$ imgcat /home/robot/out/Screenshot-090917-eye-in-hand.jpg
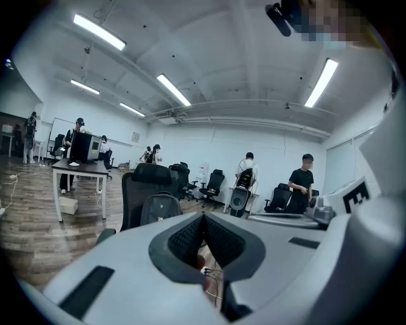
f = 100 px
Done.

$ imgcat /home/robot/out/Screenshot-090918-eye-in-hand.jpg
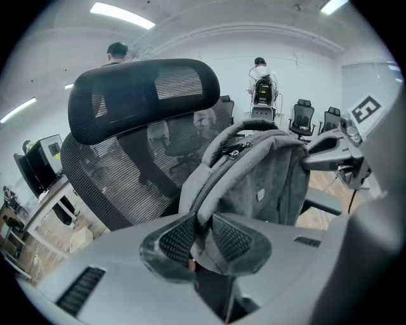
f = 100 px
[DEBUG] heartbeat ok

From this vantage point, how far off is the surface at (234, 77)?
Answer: about 1.94 metres
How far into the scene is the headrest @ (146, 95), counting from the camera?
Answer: about 0.18 metres
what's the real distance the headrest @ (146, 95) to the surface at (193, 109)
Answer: about 0.13 metres
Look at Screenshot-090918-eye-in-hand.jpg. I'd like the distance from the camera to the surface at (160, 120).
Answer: about 0.24 metres
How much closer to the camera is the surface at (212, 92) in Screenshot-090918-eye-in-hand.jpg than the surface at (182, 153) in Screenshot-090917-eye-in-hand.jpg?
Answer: 4.10 metres
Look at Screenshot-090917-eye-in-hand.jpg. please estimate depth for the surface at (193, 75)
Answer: about 2.39 metres
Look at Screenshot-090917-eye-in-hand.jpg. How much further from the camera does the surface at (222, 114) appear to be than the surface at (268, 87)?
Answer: about 1.29 metres
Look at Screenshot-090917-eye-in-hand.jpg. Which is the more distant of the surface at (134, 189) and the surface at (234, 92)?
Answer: the surface at (234, 92)
